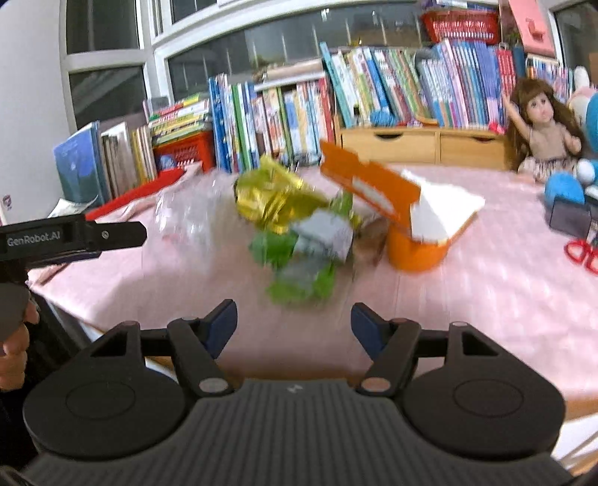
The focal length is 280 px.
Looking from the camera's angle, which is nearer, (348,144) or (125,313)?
(125,313)

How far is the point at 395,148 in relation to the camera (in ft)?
2.03

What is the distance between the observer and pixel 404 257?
0.788ft

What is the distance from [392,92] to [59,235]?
2.408ft

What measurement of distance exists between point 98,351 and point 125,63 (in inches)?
46.36

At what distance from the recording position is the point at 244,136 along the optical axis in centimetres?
75.3

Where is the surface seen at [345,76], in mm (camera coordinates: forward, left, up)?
(629, -128, 422)

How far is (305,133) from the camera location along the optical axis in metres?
0.72

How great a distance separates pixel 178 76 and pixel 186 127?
46.5 cm

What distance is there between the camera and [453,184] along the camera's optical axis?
1.447 ft

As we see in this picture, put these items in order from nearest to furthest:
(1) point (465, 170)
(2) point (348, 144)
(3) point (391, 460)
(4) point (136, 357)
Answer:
(3) point (391, 460), (4) point (136, 357), (1) point (465, 170), (2) point (348, 144)

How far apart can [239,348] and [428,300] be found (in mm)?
157

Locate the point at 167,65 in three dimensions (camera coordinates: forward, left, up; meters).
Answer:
(0.910, 0.541, 0.726)

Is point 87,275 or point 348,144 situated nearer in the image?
point 87,275

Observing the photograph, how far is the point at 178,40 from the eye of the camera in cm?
82.7

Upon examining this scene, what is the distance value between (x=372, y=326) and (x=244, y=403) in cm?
6.4

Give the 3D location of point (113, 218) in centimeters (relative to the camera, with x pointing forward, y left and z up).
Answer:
(51.0, 39.8, 4.5)

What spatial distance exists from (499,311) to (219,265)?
0.29 metres

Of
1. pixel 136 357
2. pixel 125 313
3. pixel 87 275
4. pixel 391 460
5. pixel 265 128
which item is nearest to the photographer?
pixel 391 460

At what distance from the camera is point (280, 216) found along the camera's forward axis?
0.28 meters

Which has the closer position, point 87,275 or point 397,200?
point 397,200

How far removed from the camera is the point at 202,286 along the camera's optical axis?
27.9 cm

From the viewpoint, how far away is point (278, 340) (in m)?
0.20
